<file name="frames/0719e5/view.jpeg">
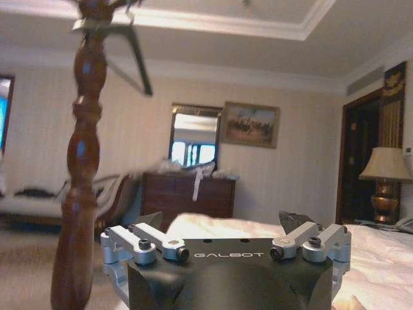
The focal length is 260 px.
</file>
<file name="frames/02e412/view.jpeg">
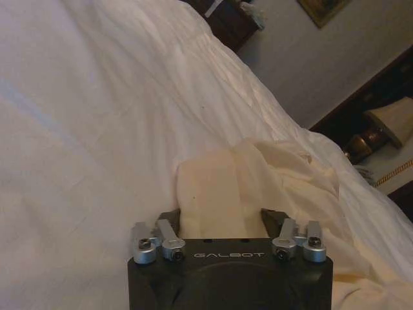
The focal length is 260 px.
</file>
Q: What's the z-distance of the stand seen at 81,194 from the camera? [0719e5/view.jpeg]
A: 65 centimeters
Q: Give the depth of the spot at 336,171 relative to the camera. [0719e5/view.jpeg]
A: 377 centimeters
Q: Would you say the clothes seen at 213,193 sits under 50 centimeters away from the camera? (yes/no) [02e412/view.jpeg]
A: yes
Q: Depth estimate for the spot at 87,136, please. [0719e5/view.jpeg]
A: 66 centimeters
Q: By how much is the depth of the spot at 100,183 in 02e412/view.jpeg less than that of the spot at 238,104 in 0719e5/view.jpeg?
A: 362 centimeters
